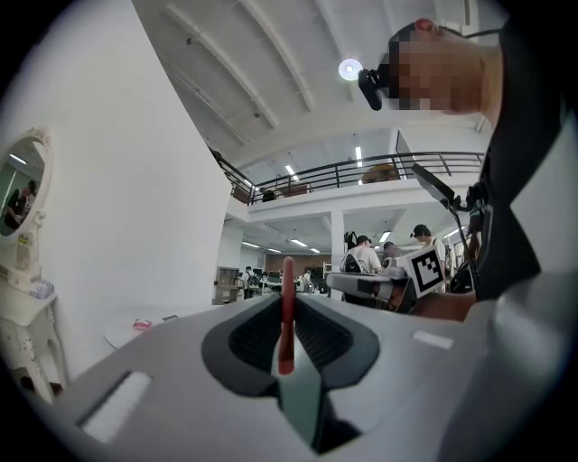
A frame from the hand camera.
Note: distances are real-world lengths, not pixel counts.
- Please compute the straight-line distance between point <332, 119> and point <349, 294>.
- roughly 5.21 m
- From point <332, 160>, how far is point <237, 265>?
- roughly 6.27 m
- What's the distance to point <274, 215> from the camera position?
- roughly 3.30 m
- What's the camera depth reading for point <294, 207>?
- roughly 3.08 m
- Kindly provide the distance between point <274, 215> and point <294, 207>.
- roughly 0.56 m
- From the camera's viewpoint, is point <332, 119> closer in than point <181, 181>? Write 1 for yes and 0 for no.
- 0
